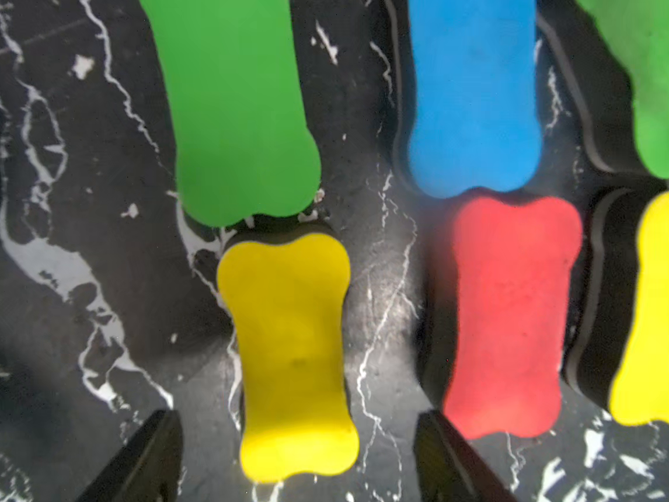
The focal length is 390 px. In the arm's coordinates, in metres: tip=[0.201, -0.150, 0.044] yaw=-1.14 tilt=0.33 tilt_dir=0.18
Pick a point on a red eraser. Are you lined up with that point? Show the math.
Red eraser: at (517, 246)
Where the gripper would land: (295, 384)
Error right in the image ≈ 0.065 m
Error up in the image ≈ 0.037 m
Image right, in the arm's axes = (cos(yaw), sin(yaw)) = (cos(-1.14), sin(-1.14)) = (0.418, -0.909)
Image up, in the arm's axes = (-sin(yaw), cos(yaw)) = (0.909, 0.418)
Move = error right × image right + error up × image up = 0.065 × (0.418, -0.909) + 0.037 × (0.909, 0.418) = (0.061, -0.044) m
Goal = tip + move = (0.201, -0.150) + (0.061, -0.044) = (0.262, -0.194) m
Length of the move = √(0.061² + (-0.044)²) = 0.075 m
Lined up (within 0.02 m)? 0.075 ≥ 0.02, so no
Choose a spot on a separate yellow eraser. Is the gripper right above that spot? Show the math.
Separate yellow eraser: at (284, 282)
Where the gripper would land: (295, 384)
Error right in the image ≈ -0.003 m
Error up in the image ≈ 0.029 m
Image right, in the arm's axes = (cos(yaw), sin(yaw)) = (cos(-1.14), sin(-1.14)) = (0.418, -0.909)
Image up, in the arm's axes = (-sin(yaw), cos(yaw)) = (0.909, 0.418)
Move = error right × image right + error up × image up = -0.003 × (0.418, -0.909) + 0.029 × (0.909, 0.418) = (0.025, 0.015) m
Goal = tip + move = (0.201, -0.150) + (0.025, 0.015) = (0.226, -0.135) m
Length of the move = √(0.025² + 0.015²) = 0.029 m
Lined up (within 0.02 m)? 0.029 ≥ 0.02, so no
